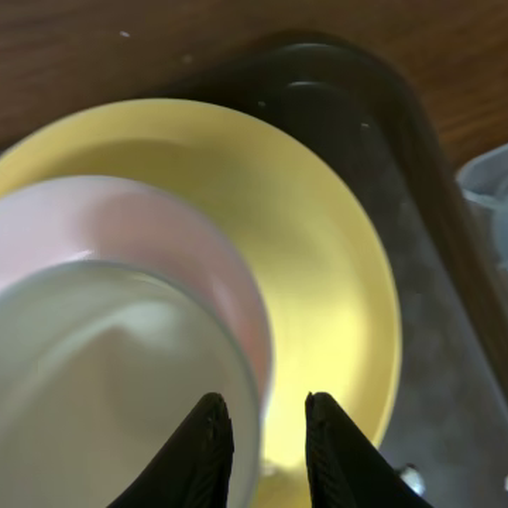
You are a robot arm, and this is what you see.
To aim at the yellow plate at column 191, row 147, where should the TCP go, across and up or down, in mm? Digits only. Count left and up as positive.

(27, 30)

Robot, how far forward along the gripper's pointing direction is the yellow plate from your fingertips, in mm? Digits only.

112

